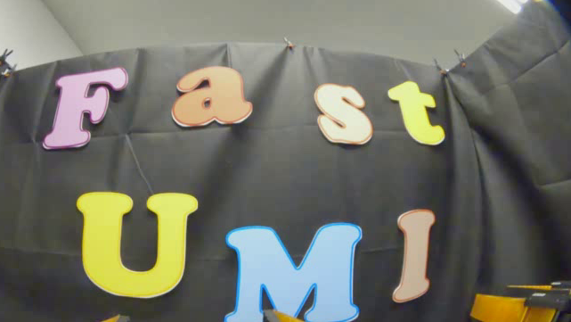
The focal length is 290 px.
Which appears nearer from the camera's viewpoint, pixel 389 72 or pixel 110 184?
pixel 110 184

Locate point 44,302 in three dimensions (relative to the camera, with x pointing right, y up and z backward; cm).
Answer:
(-63.5, -44.6, -47.9)

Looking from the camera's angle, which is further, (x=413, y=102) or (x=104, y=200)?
(x=413, y=102)

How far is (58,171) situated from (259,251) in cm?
62.4

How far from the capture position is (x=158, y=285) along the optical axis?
590 mm

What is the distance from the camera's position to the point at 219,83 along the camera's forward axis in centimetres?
83.4

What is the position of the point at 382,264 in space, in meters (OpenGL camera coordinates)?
(0.280, -0.293, -0.695)

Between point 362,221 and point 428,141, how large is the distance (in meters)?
0.355

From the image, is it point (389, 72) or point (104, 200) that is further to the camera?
point (389, 72)

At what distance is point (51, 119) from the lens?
66.6 centimetres

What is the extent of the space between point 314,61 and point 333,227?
603 millimetres

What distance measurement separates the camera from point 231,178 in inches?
28.63

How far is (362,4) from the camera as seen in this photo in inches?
70.37

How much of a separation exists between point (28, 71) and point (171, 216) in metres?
0.862

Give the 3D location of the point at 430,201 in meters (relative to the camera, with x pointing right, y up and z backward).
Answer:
(0.421, -0.107, -0.727)

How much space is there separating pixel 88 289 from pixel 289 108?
0.808 metres

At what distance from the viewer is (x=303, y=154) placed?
794mm

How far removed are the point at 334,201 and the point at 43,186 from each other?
33.04 inches

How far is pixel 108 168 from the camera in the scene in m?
0.659

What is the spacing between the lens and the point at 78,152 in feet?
2.135

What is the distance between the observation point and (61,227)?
0.568 m
